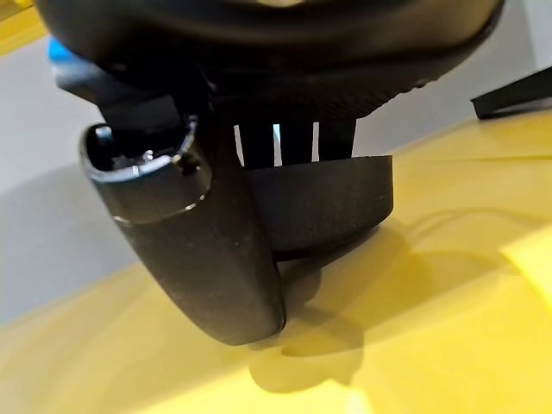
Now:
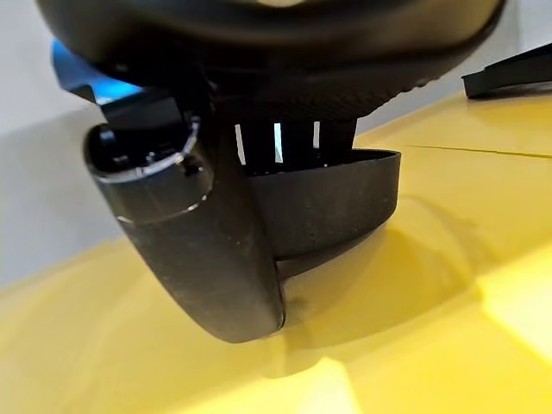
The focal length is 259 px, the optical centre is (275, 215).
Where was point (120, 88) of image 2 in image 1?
moved
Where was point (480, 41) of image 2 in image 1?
on the gripper
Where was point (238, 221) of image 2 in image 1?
on the gripper
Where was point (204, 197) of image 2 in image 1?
on the gripper
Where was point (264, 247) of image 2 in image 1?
on the gripper
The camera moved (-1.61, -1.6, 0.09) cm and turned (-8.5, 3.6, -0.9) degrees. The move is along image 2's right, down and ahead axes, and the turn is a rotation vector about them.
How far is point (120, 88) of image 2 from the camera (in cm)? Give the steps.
Same point in image 1: it moved, so can't triangulate
Depth by eye ~ 5.3 cm
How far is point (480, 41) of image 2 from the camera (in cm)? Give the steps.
Same point in image 1: it moves with the camera, so can't triangulate
Depth by eye ~ 5.5 cm
